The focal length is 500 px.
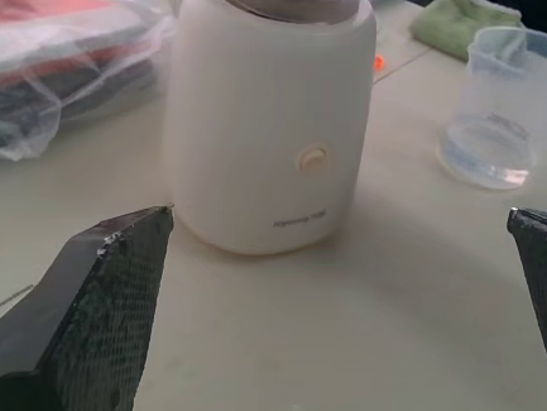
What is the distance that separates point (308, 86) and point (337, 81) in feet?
0.062

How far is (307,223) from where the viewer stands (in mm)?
314

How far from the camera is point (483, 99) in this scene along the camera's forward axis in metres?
0.386

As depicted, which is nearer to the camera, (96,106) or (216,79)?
(216,79)

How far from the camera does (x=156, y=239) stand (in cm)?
9.5

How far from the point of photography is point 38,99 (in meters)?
0.354

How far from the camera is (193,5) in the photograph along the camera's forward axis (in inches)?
10.27

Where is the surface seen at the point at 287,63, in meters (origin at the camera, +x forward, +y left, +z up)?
(0.254, -0.007, 0.073)

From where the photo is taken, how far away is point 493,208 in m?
0.405

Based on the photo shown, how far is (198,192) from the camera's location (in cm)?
30.5

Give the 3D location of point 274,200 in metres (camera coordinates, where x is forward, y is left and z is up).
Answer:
(0.296, -0.001, 0.003)

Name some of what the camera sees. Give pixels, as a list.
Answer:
- clear measuring cup (518, 109)

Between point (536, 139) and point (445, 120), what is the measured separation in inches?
4.74

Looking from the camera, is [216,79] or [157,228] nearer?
[157,228]

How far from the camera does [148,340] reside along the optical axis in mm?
89

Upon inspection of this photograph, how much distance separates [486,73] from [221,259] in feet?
0.794
